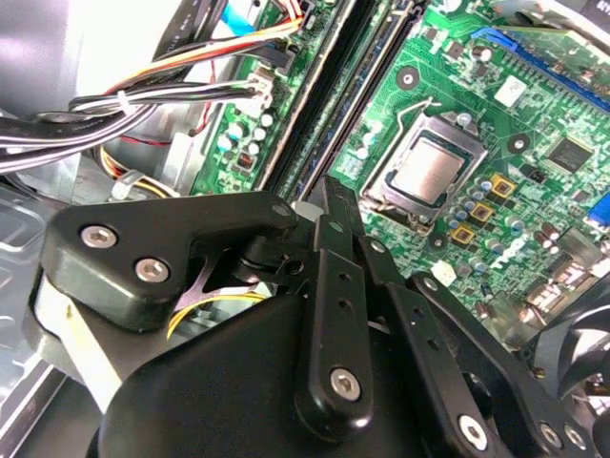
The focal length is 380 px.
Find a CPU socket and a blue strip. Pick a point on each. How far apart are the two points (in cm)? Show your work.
CPU socket: pixel (429, 161), depth ≈ 21.3 cm
Blue strip: pixel (488, 33), depth ≈ 17.2 cm
Offset in the image plane ≈ 5.4 cm
Depth offset = 21.3 - 17.2 = 4.1 cm
Total distance = √(offset in the image plane² + depth offset²) = √(5.4² + 4.1²) = 6.8 cm
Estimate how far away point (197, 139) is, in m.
0.227
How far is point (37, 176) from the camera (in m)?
0.186
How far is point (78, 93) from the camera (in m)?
0.224
